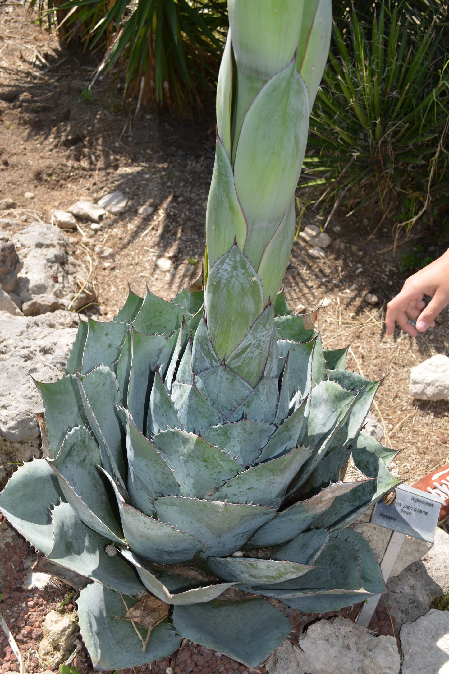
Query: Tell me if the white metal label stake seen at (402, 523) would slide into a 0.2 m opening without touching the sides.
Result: yes
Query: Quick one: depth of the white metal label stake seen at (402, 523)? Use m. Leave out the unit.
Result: 1.24
